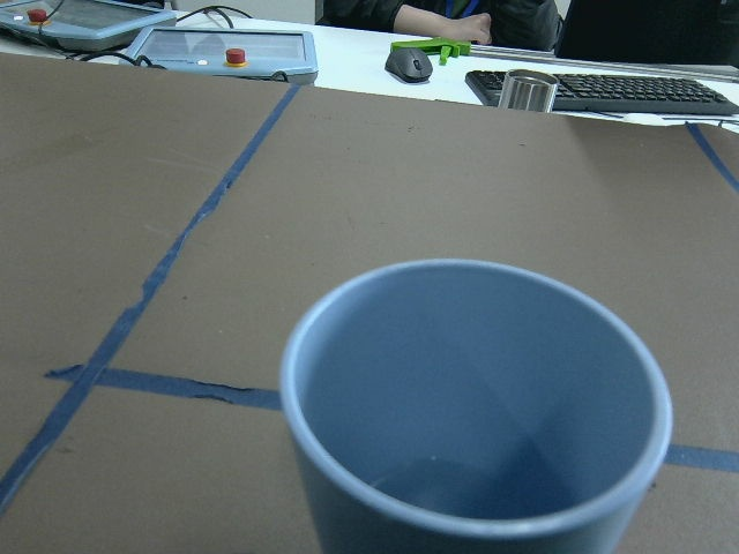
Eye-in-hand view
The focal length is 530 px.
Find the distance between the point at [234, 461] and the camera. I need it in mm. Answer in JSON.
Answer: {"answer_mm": 212}
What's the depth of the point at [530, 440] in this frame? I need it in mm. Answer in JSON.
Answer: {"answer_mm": 176}
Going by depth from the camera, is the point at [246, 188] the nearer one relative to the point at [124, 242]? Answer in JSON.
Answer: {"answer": false}
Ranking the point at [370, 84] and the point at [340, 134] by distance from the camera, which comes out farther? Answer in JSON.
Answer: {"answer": "point at [370, 84]"}
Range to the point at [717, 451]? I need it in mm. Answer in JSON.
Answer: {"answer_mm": 234}
